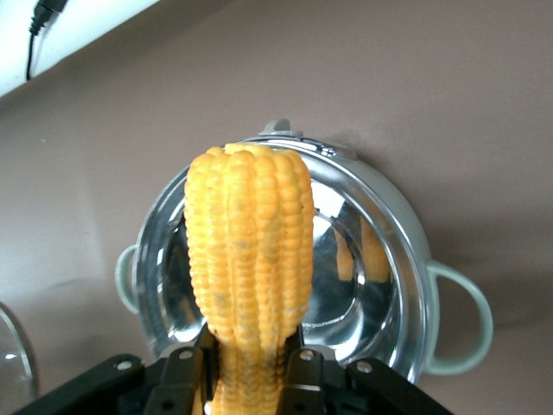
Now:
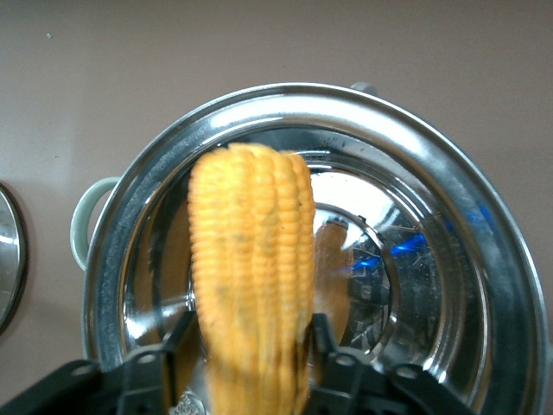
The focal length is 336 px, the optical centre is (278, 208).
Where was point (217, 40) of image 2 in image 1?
[170, 100]
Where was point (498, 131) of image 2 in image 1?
[404, 103]
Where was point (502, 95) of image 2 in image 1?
[398, 73]
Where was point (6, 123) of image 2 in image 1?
[39, 219]
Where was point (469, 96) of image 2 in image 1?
[374, 82]
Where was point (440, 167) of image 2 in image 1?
[334, 175]
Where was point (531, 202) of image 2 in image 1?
[445, 150]
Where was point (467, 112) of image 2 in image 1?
[376, 96]
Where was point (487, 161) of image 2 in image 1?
[403, 129]
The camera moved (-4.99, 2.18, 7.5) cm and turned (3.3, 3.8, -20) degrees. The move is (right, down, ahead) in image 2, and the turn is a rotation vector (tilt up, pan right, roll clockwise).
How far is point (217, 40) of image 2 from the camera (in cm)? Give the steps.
Match in image 1: (170, 100)
Lens distortion: small
With the camera's turn undone = (170, 100) rotated by (-3.3, -3.8, 20) degrees = (188, 85)
Disparity in y = 85 - 40 = 45 px
Pixels from centre = 85 - 208 = -123 px
Depth = (focal length · move down - pixels from centre · move ahead) / disparity = (336 · 2.18 - (-123) · 7.5) / 45 = (732.48 - (-922.5)) / 45 = 1654.98 / 45 = 36.8 cm
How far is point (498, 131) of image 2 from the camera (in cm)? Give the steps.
Match in image 1: (404, 103)
Lens distortion: small
With the camera's turn undone = (404, 103) rotated by (-3.3, -3.8, 20) degrees = (402, 169)
Disparity in x = 402 - 498 = -96 px
Pixels from centre = 402 - 278 = 124 px
Depth = (focal length · move right - pixels from centre · move ahead) / disparity = (336 · (-4.99) - 124 · 7.5) / (-96) = (-1676.64 - 930) / (-96) = -2606.64 / (-96) = 27.2 cm
